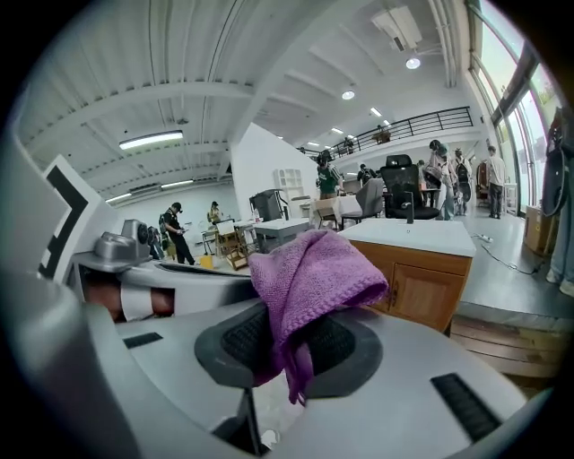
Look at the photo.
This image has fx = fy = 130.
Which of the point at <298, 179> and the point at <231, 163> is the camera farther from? point at <298, 179>
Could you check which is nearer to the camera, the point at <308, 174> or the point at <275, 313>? point at <275, 313>
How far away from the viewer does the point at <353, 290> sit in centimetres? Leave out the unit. 7.0
